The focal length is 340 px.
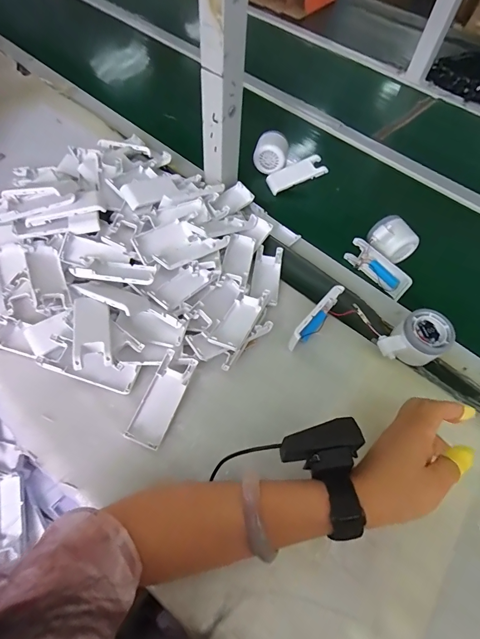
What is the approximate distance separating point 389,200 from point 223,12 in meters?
0.58

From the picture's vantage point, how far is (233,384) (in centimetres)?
41.8

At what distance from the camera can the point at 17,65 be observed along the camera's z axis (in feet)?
2.63

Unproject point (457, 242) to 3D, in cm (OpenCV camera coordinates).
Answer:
(48.3, -17.1, 76.6)

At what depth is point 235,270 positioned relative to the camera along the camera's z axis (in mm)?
459

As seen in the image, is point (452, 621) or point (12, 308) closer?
point (452, 621)

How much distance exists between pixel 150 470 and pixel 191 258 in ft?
0.85

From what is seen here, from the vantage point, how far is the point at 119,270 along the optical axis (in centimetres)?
44.9

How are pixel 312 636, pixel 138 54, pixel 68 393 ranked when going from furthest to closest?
pixel 138 54 → pixel 68 393 → pixel 312 636

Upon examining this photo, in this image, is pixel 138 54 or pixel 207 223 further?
pixel 138 54

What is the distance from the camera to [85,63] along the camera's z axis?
2225 mm

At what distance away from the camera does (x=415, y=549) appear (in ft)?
1.10

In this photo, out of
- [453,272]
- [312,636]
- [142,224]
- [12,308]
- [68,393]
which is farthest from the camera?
[453,272]

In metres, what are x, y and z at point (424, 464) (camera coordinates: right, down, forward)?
(0.149, 0.116, 0.277)

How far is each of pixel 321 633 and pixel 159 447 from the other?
8.66 inches

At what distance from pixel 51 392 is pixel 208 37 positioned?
0.45 metres

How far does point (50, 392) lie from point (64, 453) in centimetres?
7.0

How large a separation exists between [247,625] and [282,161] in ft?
2.13

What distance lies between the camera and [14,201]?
457 mm

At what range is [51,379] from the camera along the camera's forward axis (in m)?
0.39

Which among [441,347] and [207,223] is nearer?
[441,347]

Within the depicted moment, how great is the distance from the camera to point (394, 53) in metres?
1.19

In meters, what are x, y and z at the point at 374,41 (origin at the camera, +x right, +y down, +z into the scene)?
(0.471, -0.972, 1.206)
